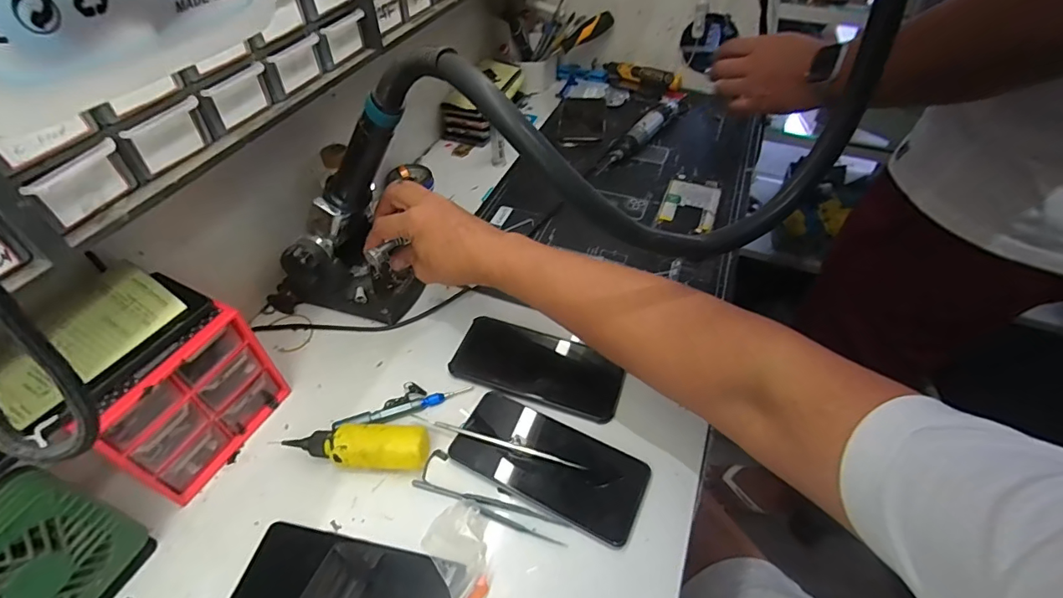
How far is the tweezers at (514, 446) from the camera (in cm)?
42.4
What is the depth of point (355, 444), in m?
0.397
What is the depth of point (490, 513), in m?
0.388
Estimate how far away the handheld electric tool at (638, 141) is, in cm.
76.9
